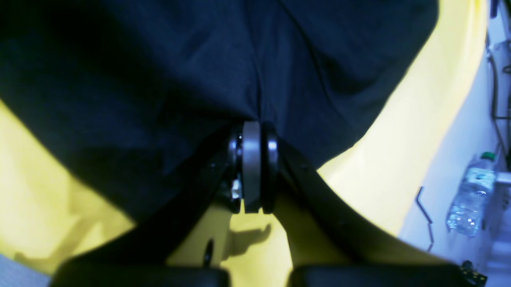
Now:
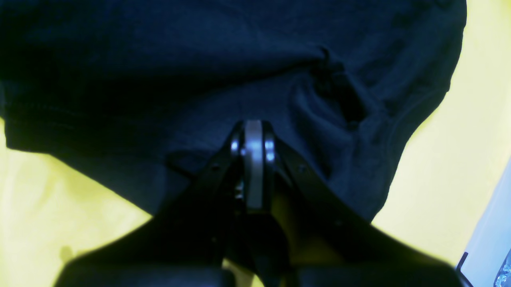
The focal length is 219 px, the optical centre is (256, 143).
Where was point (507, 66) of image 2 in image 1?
[455, 44]
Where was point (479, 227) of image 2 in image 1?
[429, 165]
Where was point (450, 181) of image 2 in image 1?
[418, 128]
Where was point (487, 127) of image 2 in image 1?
[440, 89]
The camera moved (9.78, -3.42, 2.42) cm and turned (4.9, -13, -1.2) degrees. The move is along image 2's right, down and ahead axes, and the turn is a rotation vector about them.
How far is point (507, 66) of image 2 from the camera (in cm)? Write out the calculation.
Match in image 1: (455, 44)
Lens distortion: too large to triangulate
Depth by eye ~ 26.2 cm
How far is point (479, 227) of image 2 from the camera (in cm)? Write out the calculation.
Match in image 1: (429, 165)
Lens distortion: too large to triangulate
Depth by eye ~ 28.5 cm
